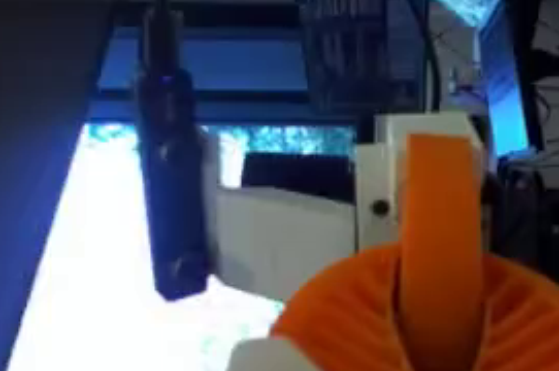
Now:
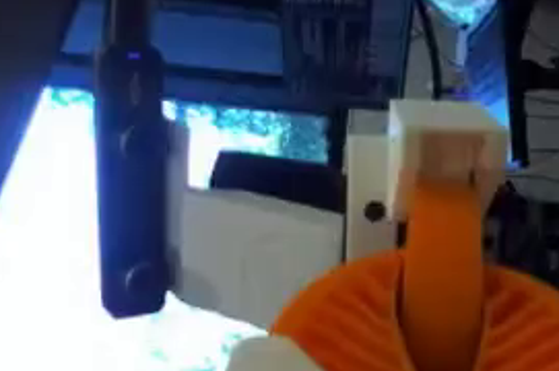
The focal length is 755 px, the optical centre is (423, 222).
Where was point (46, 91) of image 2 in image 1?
[86, 127]
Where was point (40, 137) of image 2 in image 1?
[84, 171]
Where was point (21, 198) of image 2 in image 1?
[71, 230]
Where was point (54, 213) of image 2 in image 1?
[103, 241]
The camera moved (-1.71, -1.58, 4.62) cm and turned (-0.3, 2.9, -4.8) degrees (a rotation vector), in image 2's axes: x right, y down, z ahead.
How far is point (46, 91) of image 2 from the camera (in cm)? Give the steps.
In image 1: (86, 127)
Lens distortion: small
Without the rotation = (86, 127) rotated by (0.3, -2.9, 4.8) degrees = (48, 90)
Parallax in x = 48 - 46 = 2 px, too small to triangulate
Estimated depth ≈ 301.5 cm
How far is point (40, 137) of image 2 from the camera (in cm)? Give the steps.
In image 1: (84, 171)
Lens distortion: small
Without the rotation = (84, 171) rotated by (0.3, -2.9, 4.8) degrees = (43, 135)
Parallax in x = 43 - 40 = 3 px, too small to triangulate
Estimated depth ≈ 289.5 cm
